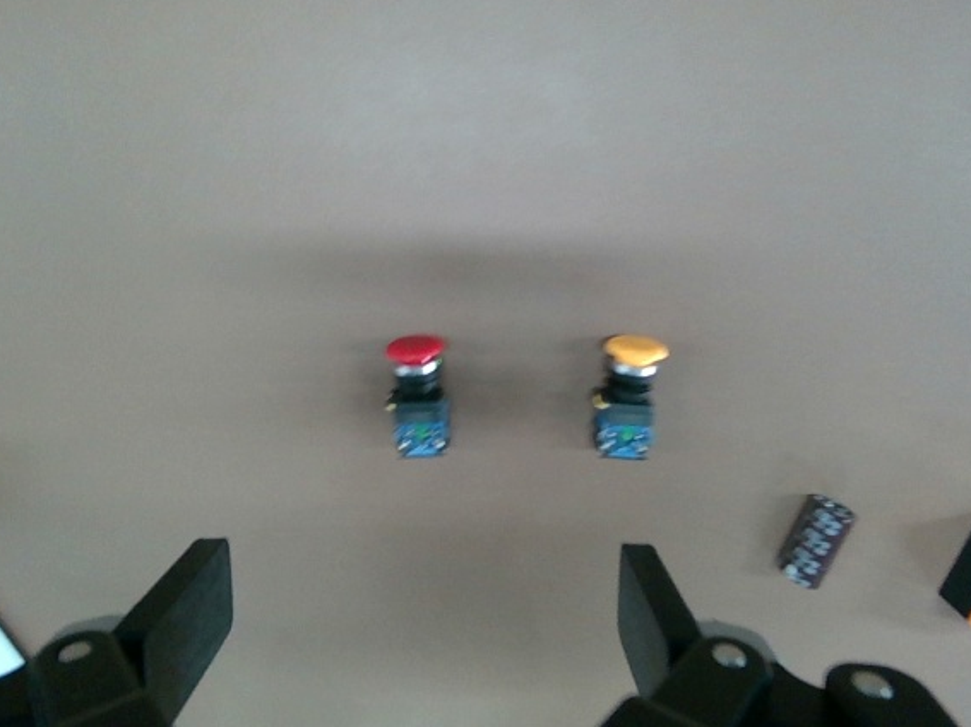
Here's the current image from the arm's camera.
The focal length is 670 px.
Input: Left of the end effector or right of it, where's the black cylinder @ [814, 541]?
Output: Right
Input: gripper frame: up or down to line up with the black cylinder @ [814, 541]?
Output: Down
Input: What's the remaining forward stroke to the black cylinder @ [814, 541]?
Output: 28.9 centimeters
